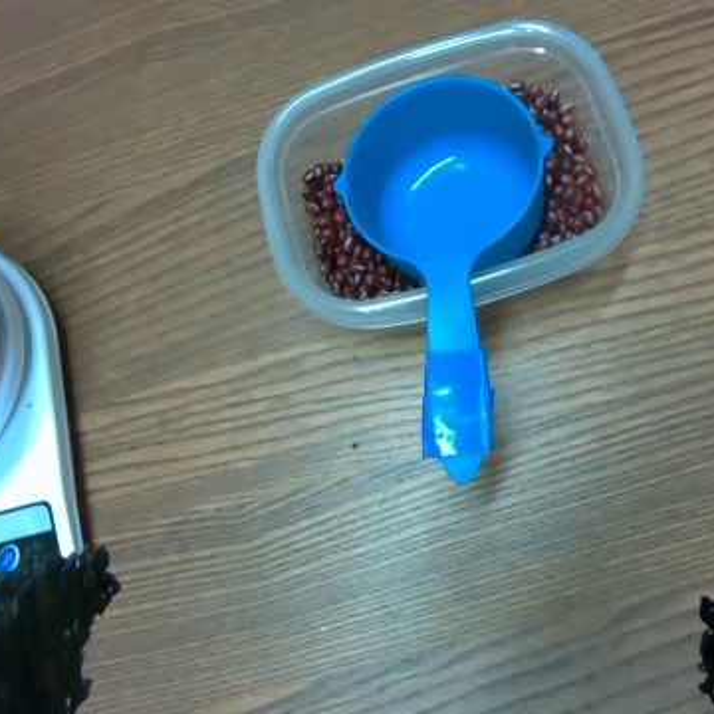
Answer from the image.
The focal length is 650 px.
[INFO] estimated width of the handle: 2.3 cm
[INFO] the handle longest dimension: 8.2 cm
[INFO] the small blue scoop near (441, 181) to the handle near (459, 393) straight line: 12.4 cm
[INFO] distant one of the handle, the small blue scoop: the small blue scoop
